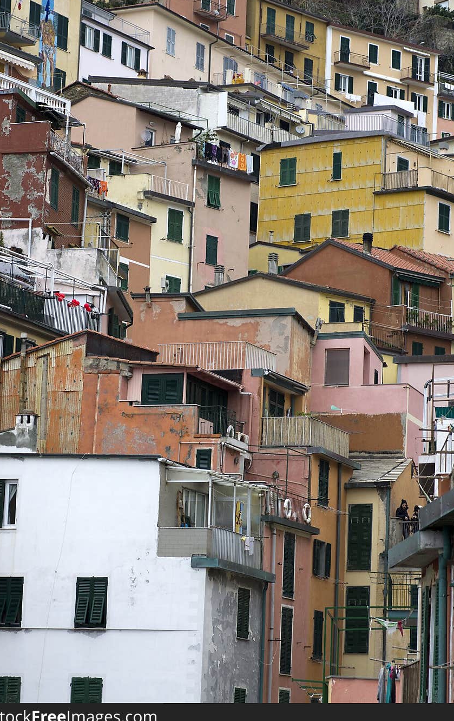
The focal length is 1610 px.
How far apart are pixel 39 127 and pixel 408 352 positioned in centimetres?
2076

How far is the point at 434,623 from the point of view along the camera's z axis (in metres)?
25.6

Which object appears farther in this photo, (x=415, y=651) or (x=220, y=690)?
(x=220, y=690)

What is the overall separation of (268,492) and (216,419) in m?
3.93

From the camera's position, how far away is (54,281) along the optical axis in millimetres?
58583

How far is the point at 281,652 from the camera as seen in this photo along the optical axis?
48.3 m

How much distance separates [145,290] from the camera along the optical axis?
61653mm

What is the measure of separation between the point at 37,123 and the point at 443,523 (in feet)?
137

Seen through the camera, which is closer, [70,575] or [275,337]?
[70,575]

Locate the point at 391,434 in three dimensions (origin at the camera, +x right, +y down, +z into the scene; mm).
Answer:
(5989, 2679, 58668)

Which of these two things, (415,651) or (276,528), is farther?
(276,528)

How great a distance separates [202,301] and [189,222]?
8.16 m

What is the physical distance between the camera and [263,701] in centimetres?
4655

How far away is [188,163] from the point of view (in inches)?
2980

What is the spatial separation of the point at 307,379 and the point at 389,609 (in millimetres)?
12975

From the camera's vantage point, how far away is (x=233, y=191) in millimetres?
77326

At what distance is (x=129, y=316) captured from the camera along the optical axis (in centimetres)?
6049

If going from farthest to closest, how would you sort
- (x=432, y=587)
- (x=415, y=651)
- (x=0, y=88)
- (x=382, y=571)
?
1. (x=0, y=88)
2. (x=382, y=571)
3. (x=415, y=651)
4. (x=432, y=587)

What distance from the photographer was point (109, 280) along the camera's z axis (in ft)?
205

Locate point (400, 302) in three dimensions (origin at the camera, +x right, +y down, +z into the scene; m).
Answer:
(8.08, -2.69, 74.96)

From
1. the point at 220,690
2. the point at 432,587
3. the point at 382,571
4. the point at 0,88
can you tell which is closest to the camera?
the point at 432,587

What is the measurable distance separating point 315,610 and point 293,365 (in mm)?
9704

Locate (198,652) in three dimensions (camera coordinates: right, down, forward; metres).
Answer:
(-0.77, 7.85, 43.27)
